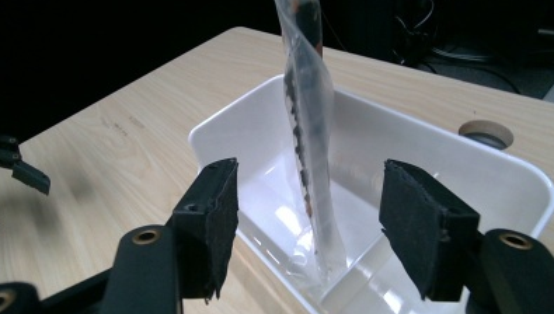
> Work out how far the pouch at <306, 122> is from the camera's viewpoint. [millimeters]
About 129 mm.
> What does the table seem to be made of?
Light-coloured wood
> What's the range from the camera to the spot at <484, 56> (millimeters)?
About 1469 mm.
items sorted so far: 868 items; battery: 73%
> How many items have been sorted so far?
868 items
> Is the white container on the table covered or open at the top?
The white container is open at the top.
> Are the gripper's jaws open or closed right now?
Open
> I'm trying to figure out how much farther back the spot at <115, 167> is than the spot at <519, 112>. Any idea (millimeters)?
About 81 mm.
